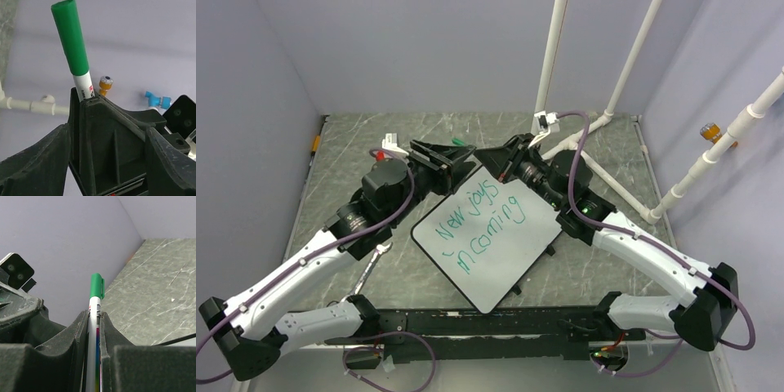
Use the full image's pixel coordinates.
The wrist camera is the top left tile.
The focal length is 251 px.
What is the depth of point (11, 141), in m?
0.77
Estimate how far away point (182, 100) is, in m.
0.28
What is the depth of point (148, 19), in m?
0.81
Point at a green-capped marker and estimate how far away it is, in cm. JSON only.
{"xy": [70, 36], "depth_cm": 12.1}
